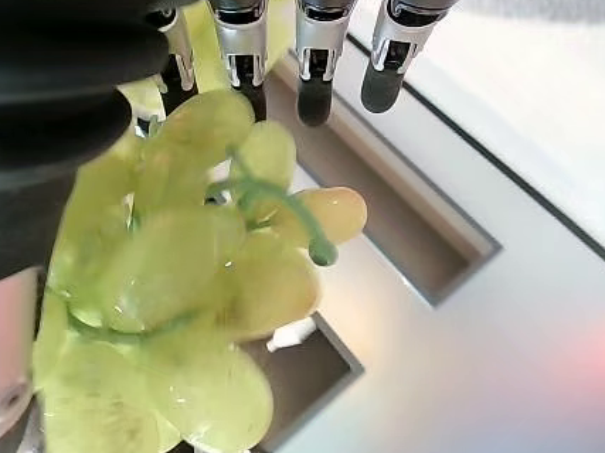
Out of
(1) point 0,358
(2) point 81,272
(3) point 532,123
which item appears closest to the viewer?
(1) point 0,358

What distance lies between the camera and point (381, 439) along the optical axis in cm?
124.0

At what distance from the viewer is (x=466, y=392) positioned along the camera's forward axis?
127.4cm

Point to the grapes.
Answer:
[179, 289]

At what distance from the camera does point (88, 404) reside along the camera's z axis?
118mm

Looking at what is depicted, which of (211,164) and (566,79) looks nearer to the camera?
(211,164)

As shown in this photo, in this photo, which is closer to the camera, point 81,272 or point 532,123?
point 81,272

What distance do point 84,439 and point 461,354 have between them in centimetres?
132.5

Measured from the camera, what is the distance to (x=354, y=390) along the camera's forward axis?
1280 mm

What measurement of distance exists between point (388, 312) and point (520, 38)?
0.792 m

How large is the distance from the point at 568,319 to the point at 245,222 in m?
1.471

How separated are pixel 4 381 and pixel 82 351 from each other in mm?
24

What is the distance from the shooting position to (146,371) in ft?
0.367

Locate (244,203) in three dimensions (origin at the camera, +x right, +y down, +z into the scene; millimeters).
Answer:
(-16, -6, 120)

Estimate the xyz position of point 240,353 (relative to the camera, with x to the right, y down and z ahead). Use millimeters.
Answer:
(-16, 32, 111)

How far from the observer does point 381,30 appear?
151 millimetres

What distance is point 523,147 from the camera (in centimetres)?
136.8

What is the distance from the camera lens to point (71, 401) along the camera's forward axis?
11.9 cm
